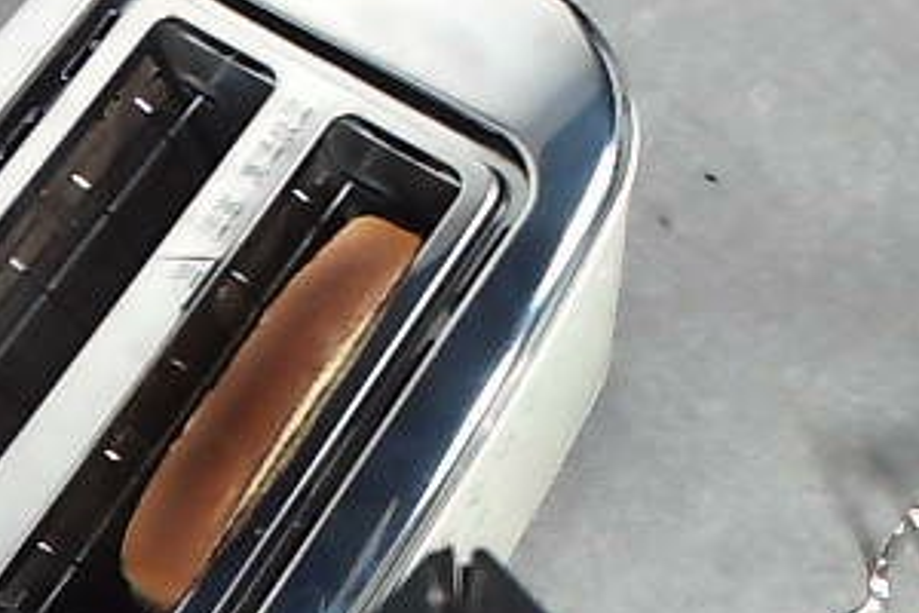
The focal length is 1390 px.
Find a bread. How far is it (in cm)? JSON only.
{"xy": [222, 464], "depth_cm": 29.4}
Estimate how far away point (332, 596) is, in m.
0.29
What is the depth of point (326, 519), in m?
0.29
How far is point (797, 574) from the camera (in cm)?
46.5
